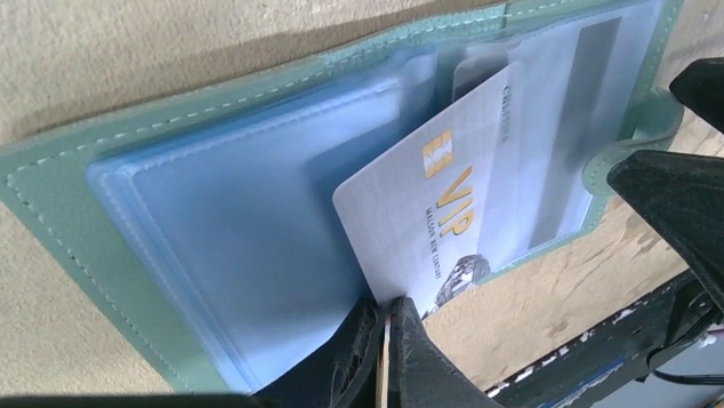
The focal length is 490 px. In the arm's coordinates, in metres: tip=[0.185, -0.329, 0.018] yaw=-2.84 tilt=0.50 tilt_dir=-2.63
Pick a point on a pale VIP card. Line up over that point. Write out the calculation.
Pale VIP card: at (411, 204)
Where the gripper would land: (373, 285)
Error right in the picture ≈ 0.007 m
Error up in the picture ≈ 0.040 m
Picture right, in the arm's axes = (cos(yaw), sin(yaw)) = (cos(-2.84), sin(-2.84)) = (-0.955, -0.297)
Picture up, in the arm's axes = (-sin(yaw), cos(yaw)) = (0.297, -0.955)
Move = error right × picture right + error up × picture up = 0.007 × (-0.955, -0.297) + 0.040 × (0.297, -0.955) = (0.005, -0.040) m
Goal = tip + move = (0.185, -0.329) + (0.005, -0.040) = (0.190, -0.369) m
Length of the move = √(0.005² + (-0.040)²) = 0.040 m
Lined up already (within 0.02 m)? 0.040 ≥ 0.02, so no
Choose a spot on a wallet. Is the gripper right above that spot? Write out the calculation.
Wallet: at (169, 194)
Where the gripper would land: (373, 285)
Error right in the picture ≈ -0.045 m
Error up in the picture ≈ 0.058 m
Picture right, in the arm's axes = (cos(yaw), sin(yaw)) = (cos(-2.84), sin(-2.84)) = (-0.955, -0.297)
Picture up, in the arm's axes = (-sin(yaw), cos(yaw)) = (0.297, -0.955)
Move = error right × picture right + error up × picture up = -0.045 × (-0.955, -0.297) + 0.058 × (0.297, -0.955) = (0.060, -0.042) m
Goal = tip + move = (0.185, -0.329) + (0.060, -0.042) = (0.245, -0.371) m
Length of the move = √(0.060² + (-0.042)²) = 0.073 m
Lined up (within 0.02 m)? 0.073 ≥ 0.02, so no
